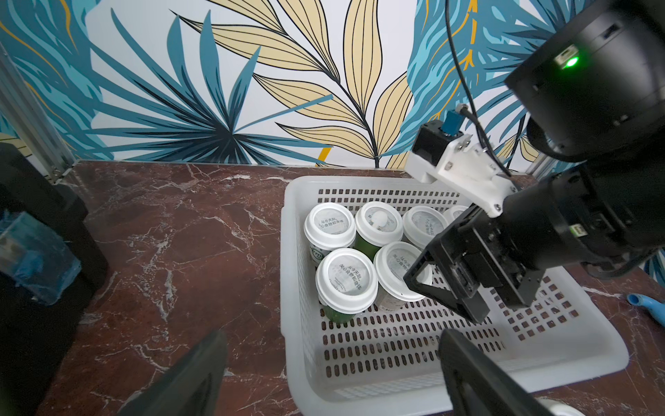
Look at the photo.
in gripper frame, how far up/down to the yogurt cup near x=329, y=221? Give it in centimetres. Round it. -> 8 cm down.
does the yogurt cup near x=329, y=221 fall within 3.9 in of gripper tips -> No.
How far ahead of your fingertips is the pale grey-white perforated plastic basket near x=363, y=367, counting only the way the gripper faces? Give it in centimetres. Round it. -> Roughly 10 cm.
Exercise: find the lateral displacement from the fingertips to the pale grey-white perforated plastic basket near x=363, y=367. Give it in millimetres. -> 38 mm right.
